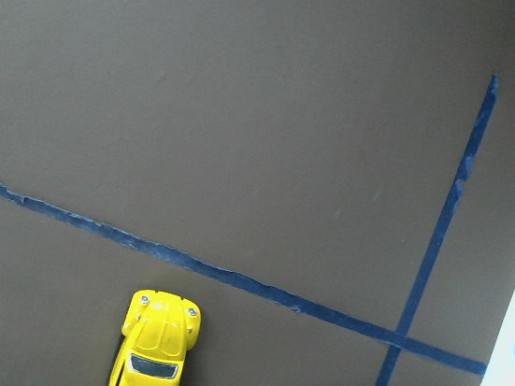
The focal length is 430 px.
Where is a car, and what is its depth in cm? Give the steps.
Position in the image: (162, 323)
Edge pixels: (123, 339), (184, 357)
Size in pixels = √((184 − 123)² + (357 − 339)²) = 64 px
Actual size ≈ 3.9 cm
Distance = focal length × actual size / size in pixels = 430 × 3.9 / 64 = 26.2 cm
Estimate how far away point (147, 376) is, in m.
0.25
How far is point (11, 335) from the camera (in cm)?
27.5
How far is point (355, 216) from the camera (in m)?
0.31
